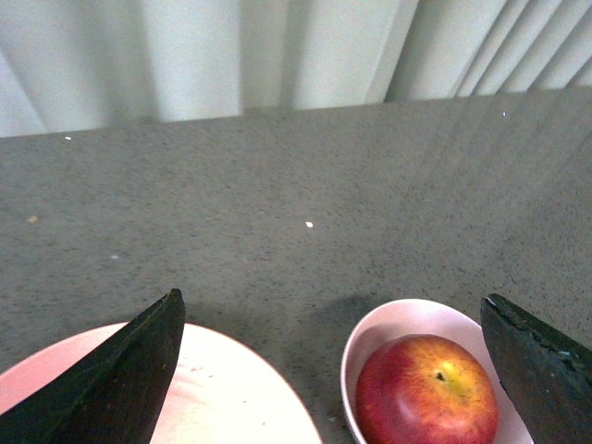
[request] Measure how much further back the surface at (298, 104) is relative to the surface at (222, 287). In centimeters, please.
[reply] 18.6
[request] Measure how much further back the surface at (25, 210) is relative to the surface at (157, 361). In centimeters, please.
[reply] 23.3
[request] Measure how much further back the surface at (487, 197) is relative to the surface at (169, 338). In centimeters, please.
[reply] 34.8
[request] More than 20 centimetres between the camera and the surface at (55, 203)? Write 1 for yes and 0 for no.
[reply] 1
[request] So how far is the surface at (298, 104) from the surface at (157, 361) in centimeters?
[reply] 44.4
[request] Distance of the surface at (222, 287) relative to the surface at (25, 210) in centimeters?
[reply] 18.9
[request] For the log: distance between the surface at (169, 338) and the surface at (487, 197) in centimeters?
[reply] 43.9
